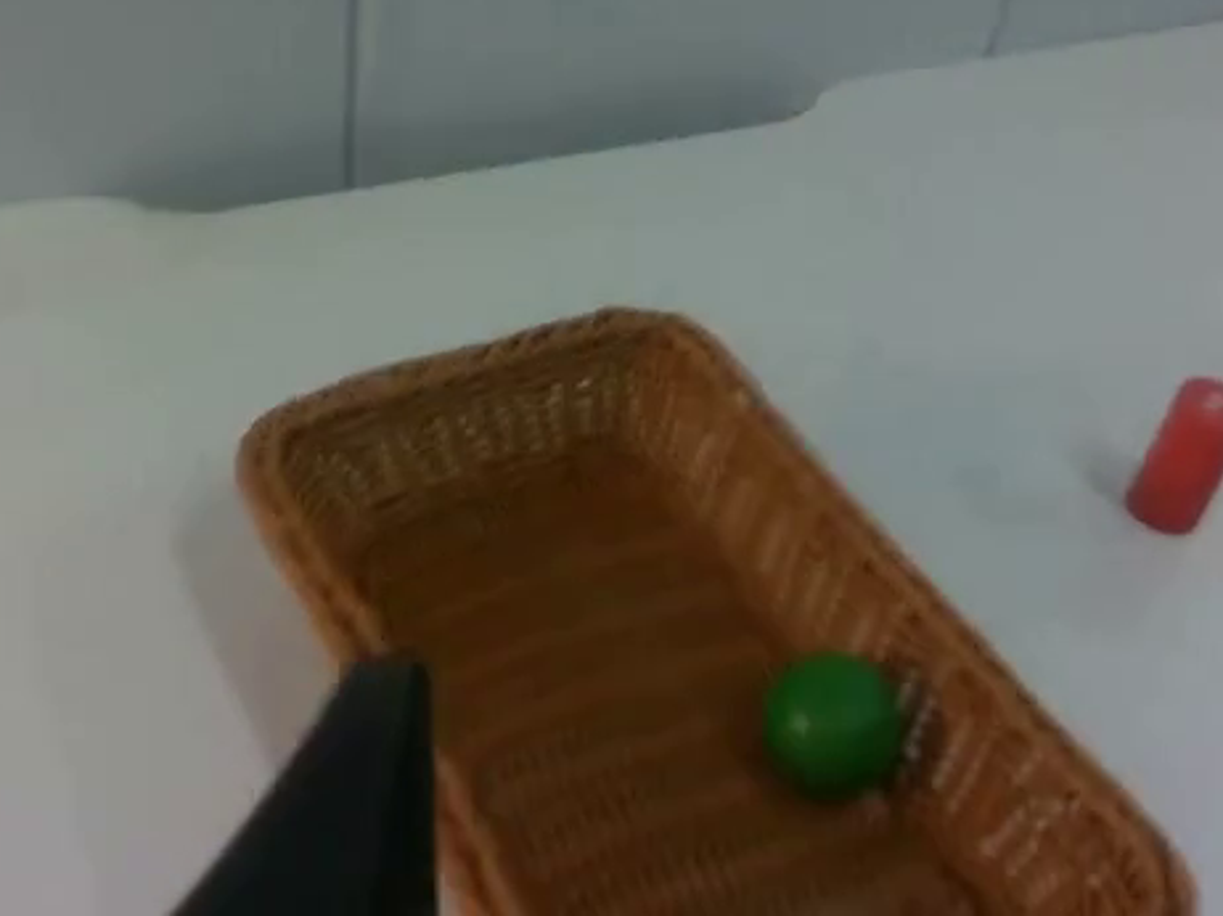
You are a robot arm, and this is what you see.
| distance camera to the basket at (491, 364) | 0.618 m |
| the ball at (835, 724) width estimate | 0.045 m |
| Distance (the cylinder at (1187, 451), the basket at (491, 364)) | 0.275 m |
